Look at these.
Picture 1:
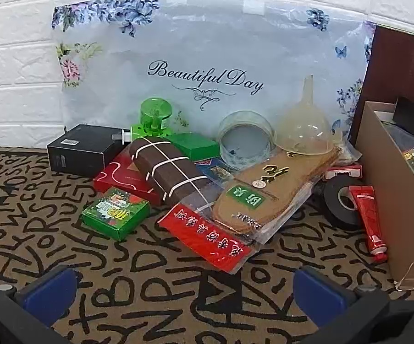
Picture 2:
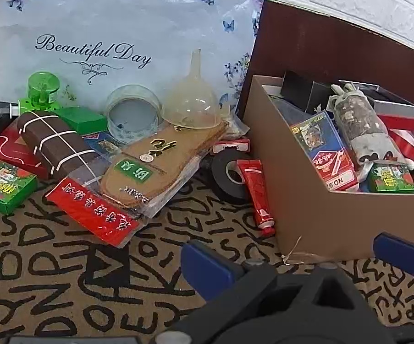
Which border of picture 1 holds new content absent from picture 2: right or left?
left
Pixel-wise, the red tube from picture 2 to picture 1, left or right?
right
